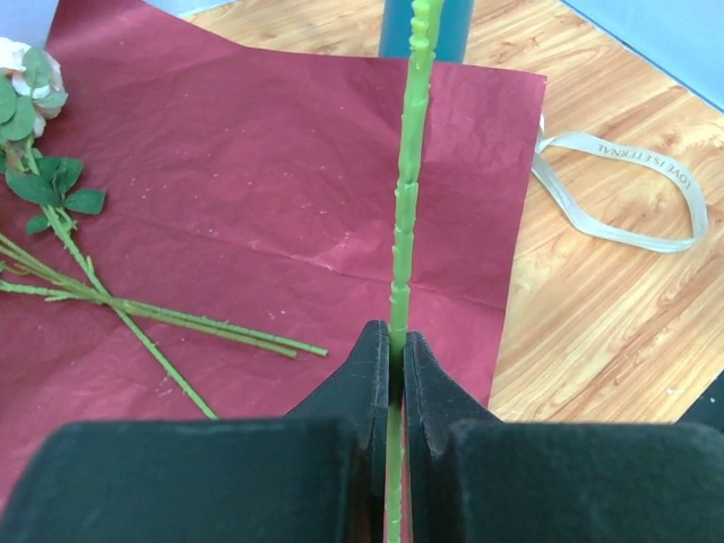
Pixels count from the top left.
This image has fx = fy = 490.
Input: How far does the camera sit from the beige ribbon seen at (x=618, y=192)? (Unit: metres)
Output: 0.50 m.
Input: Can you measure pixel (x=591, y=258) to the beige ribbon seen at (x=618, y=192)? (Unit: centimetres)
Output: My estimate is 10 cm.
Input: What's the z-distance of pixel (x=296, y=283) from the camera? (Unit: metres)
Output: Close to 0.44 m.
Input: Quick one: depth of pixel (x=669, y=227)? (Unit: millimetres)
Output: Estimated at 479 mm.
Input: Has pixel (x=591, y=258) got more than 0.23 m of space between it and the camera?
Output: yep
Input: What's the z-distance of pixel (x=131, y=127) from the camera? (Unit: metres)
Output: 0.53 m from the camera.
